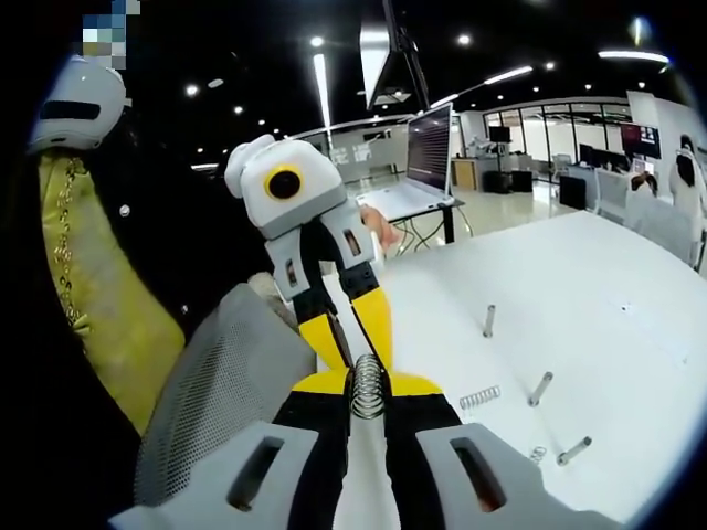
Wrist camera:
Q1. The loose spring at (x=478, y=398) or the surface at (x=394, y=417): which one is nearer the camera?
A1. The surface at (x=394, y=417) is nearer the lens.

Q2. If I'm looking through this camera, how far away is the surface at (x=483, y=272), in millimeters?
A2. The surface at (x=483, y=272) sits about 485mm away.

Q3. So how far away from us is the surface at (x=220, y=353) in this picture, in millimeters?
A3. Close to 228mm.

